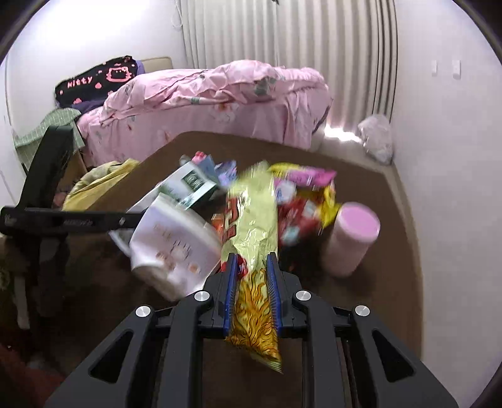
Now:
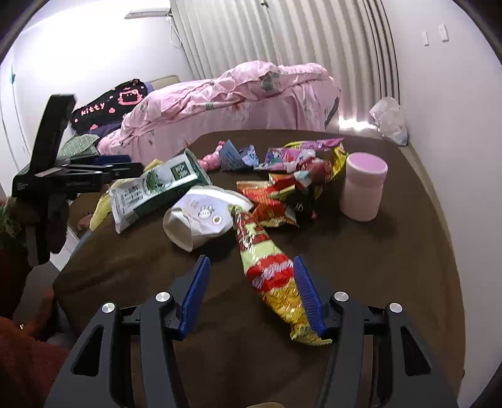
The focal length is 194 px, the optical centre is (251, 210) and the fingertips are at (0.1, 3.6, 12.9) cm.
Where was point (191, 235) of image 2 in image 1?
[167, 284]
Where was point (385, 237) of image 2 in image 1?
[361, 296]
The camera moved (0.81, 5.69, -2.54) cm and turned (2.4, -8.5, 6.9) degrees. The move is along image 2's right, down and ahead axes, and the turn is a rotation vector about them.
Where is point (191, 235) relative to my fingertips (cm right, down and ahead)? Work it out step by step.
In image 1: (167, 284)
Lens distortion: too large to triangulate
Depth by eye ≈ 18.8 cm
Right of the camera ≈ -6.1 cm
Down from the camera ≈ 2.5 cm
From the fingertips = (right, down, depth) − fingertips = (-6.1, 2.5, 18.8) − (0.1, 3.6, 12.9) = (-6.2, -1.1, 5.9) cm
Between the fingers? no
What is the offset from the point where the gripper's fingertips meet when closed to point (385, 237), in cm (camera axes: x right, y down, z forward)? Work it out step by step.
In image 1: (361, 296)
Lens distortion: too large to triangulate
Depth by eye ≈ 17.6 cm
Right of the camera ≈ 14.8 cm
Down from the camera ≈ 3.0 cm
From the fingertips = (right, down, depth) − fingertips = (14.8, 3.0, 17.6) − (0.1, 3.6, 12.9) = (14.7, -0.6, 4.7) cm
Between the fingers? no
